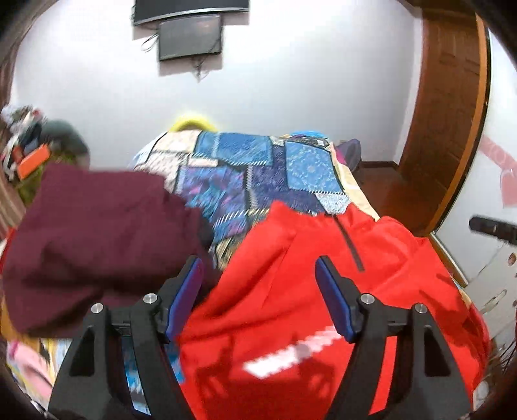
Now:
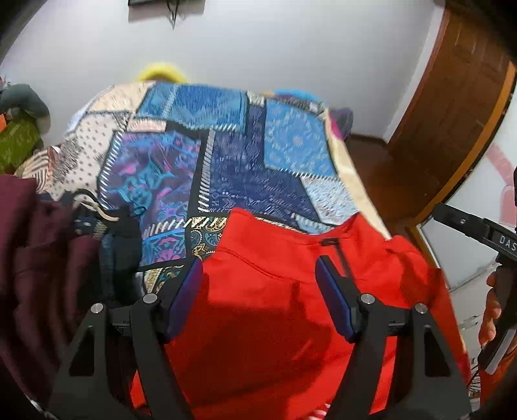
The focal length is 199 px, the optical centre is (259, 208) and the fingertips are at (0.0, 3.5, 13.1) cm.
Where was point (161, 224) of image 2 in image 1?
[229, 214]
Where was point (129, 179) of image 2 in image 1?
[198, 195]
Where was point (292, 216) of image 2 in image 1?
[309, 212]
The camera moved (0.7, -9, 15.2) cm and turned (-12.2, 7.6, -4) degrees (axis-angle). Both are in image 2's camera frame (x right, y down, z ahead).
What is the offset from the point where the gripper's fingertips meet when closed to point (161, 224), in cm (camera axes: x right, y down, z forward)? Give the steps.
Match in image 1: (229, 214)
Lens distortion: small
With the camera's turn undone = (229, 214) rotated by (12.2, -7.6, 4) degrees = (202, 168)
Parallax in y = 168 - 224 = -56 px
Pixels from centre = 168 - 208 = -40 px
Depth = (focal length × move down - pixels from centre × move ahead) / parallax = (199 × (-9) - (-40) × 15.2) / (-56) = (-1791 - (-608)) / (-56) = -1183 / (-56) = 21.1 cm
Right of the camera ≈ -11.4 cm
Down from the camera ≈ 1.8 cm
Offset = (right, down, depth) - fingertips = (-11.4, 1.8, 21.1) - (0.0, 3.5, 13.1) = (-11.4, -1.7, 8.0) cm
Between the fingers? no
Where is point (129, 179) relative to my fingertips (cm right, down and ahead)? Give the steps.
Match in image 1: (198, 195)
Lens distortion: too large to triangulate
Estimated depth ≈ 26.6 cm
Right of the camera ≈ -20.6 cm
Down from the camera ≈ -4.8 cm
Offset = (right, down, depth) - fingertips = (-20.6, -4.8, 26.6) - (0.0, 3.5, 13.1) = (-20.6, -8.3, 13.5) cm
Between the fingers? no
